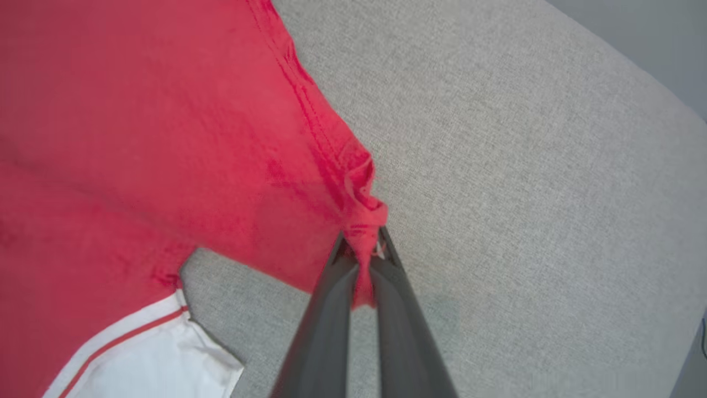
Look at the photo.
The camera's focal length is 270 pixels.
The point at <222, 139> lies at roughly 16.7 cm from the camera.
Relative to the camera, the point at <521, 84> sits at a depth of 19.7 cm.
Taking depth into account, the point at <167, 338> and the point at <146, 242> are 6.0 cm apart.
